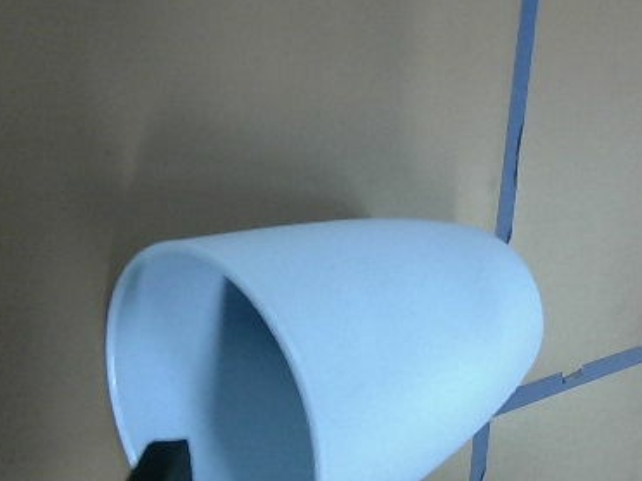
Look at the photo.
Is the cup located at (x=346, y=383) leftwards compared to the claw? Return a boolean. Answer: True
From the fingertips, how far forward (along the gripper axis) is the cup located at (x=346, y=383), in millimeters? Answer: 8
